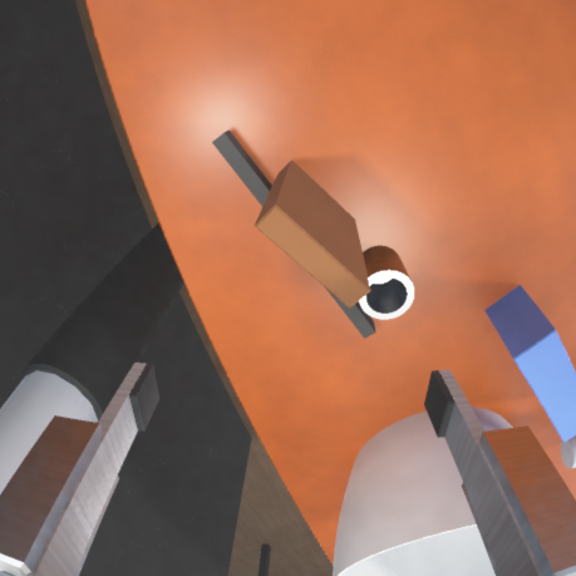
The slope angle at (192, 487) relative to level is 90 deg.
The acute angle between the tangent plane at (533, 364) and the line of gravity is 90 deg.
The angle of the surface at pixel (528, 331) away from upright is 0 deg.
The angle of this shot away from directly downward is 30 deg.
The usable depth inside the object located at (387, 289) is 3.3 centimeters.
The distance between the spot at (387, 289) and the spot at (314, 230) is 10.1 centimeters.
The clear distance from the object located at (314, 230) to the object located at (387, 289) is 1.8 centimeters.
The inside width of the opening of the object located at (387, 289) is 2.3 centimeters.
